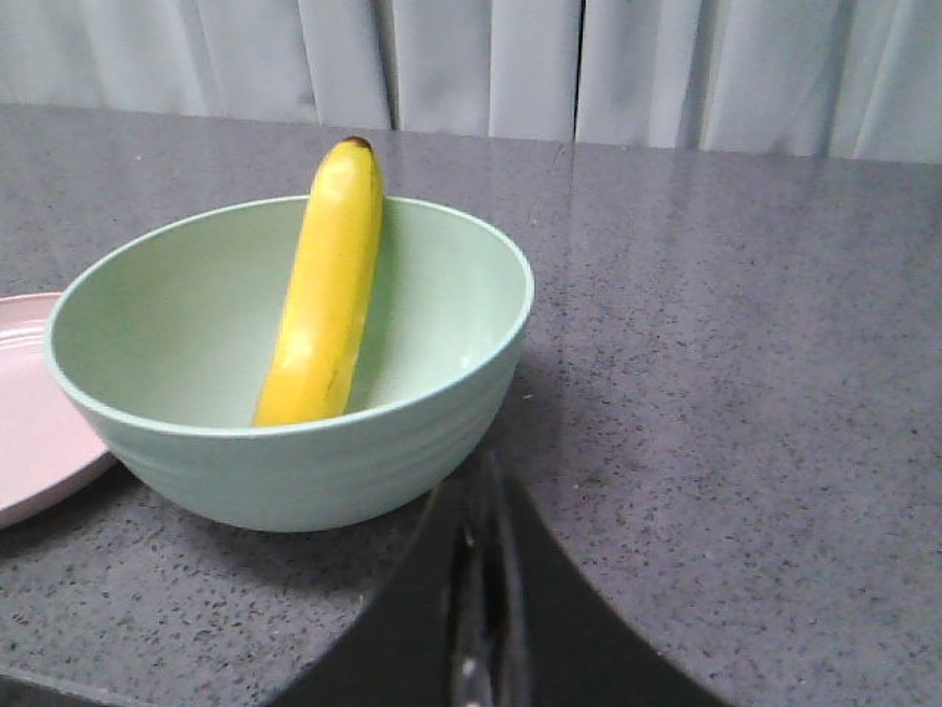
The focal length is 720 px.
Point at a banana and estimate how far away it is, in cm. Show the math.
Position in the image: (326, 287)
Edges: (290, 277), (371, 298)
Span in pixels = sqrt((371 - 290)^2 + (298 - 277)^2) = 84 px
True span ≈ 4.0 cm
Distance from the camera = focal length * true span / span in pixels = 720 * 4.0 / 84 = 34.3 cm
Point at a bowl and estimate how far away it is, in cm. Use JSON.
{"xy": [429, 427], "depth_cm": 25.9}
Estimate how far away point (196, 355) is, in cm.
37.7
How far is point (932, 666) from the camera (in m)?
0.265
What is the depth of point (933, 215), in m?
0.596
